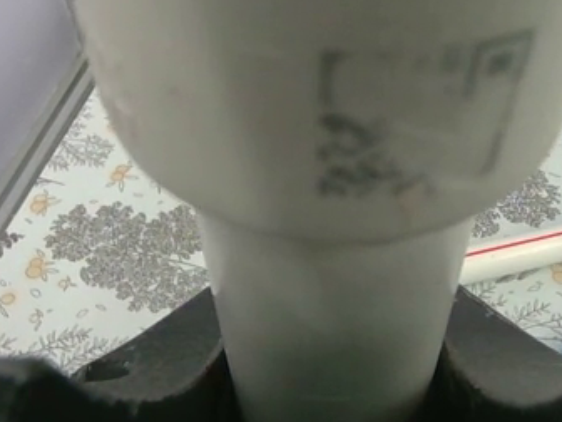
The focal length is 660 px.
Q1. Quick one: depth of the spot at (430, 278)?
Options: 25.6 cm | 3.4 cm | 6.7 cm | 13.0 cm
A1. 6.7 cm

Q2. If you stretched a string from the spot at (472, 290) straight to the spot at (158, 201), how long would it be?
Options: 39.9 cm | 23.9 cm
A2. 23.9 cm

Q3. Identify the one closer to the camera: the spot at (191, 340) or the spot at (467, 67).
Options: the spot at (467, 67) | the spot at (191, 340)
A3. the spot at (467, 67)

Q4. what's the real distance the spot at (430, 278) to the spot at (146, 171)
Options: 23.1 cm | 5.9 cm | 3.0 cm | 11.7 cm
A4. 3.0 cm

Q5. camera to the spot at (146, 171) distance pls
Options: 1.9 cm | 3.4 cm | 1.0 cm | 6.2 cm
A5. 6.2 cm

Q6. how far away is the spot at (467, 67) from the spot at (191, 340)
Options: 5.6 cm | 11.8 cm
A6. 5.6 cm

Q7. Let me know the depth of the spot at (126, 387).
Options: 7.0 cm | 4.5 cm
A7. 7.0 cm

Q8. What's the depth to the spot at (472, 290)?
Options: 65.8 cm | 43.8 cm | 99.0 cm | 29.1 cm
A8. 43.8 cm

